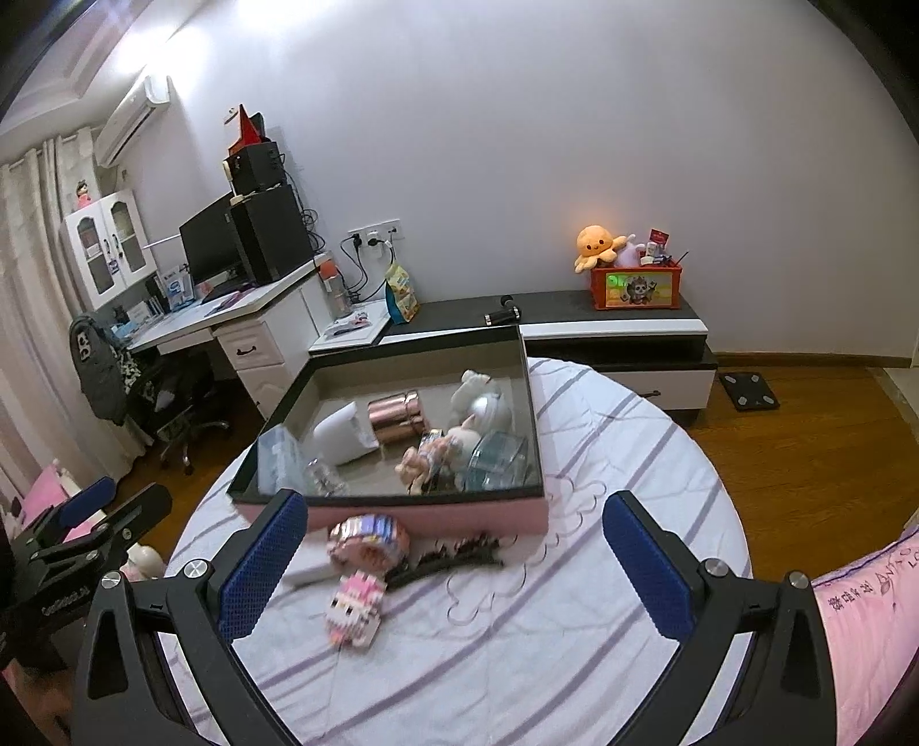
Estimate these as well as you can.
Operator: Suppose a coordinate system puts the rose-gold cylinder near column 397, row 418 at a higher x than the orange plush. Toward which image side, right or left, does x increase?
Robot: left
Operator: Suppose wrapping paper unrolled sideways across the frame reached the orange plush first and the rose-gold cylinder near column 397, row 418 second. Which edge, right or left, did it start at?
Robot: right
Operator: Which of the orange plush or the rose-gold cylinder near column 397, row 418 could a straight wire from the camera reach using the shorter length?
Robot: the rose-gold cylinder
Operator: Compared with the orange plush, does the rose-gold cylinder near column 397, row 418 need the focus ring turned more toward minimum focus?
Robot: yes
